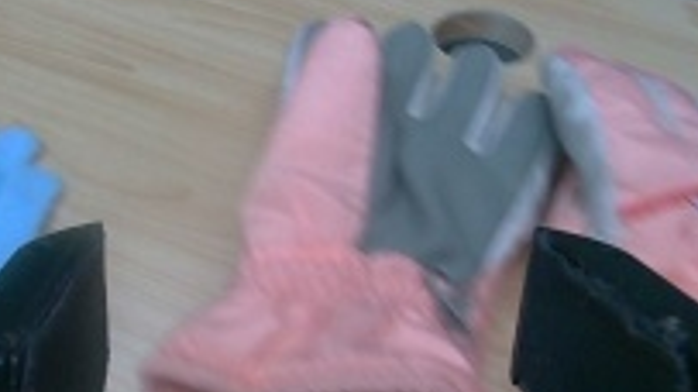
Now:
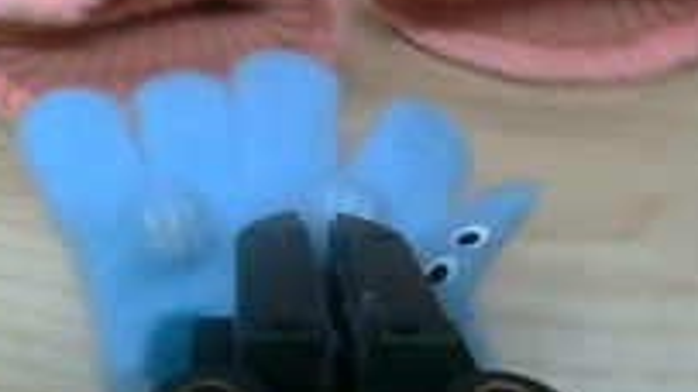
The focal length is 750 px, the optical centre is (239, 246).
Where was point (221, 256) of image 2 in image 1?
out of view
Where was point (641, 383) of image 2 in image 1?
out of view
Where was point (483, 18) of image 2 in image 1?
out of view
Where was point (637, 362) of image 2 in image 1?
out of view
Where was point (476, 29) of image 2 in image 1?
out of view
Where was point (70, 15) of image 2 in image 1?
out of view
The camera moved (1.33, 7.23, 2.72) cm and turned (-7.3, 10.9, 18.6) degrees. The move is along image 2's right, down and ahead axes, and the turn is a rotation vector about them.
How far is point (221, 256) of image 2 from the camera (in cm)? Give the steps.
In image 1: out of view, so can't triangulate
Depth by eye ≈ 10.6 cm
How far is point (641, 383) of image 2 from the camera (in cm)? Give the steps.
In image 1: out of view, so can't triangulate
Depth by eye ≈ 15.4 cm
